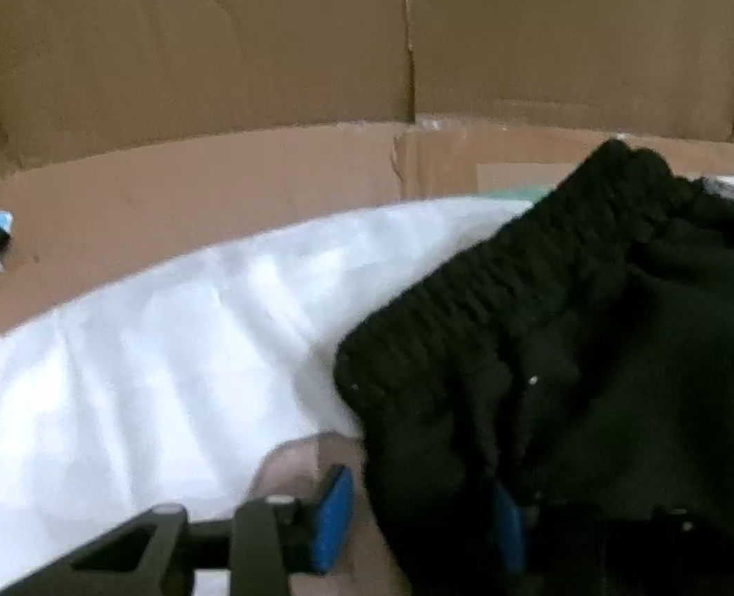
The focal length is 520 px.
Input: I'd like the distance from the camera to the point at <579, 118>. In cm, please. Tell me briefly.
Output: The point at <579, 118> appears at a camera distance of 27.3 cm.
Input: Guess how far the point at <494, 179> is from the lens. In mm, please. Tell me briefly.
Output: The estimated depth of the point at <494, 179> from the camera is 261 mm.
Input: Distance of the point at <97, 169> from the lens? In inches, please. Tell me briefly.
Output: The point at <97, 169> has a depth from the camera of 12.8 in.
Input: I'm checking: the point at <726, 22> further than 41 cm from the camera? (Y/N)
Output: N
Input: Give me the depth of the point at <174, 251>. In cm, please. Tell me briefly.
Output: From the viewpoint of this photo, the point at <174, 251> is 27.3 cm away.
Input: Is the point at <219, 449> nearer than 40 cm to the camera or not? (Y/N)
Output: Y
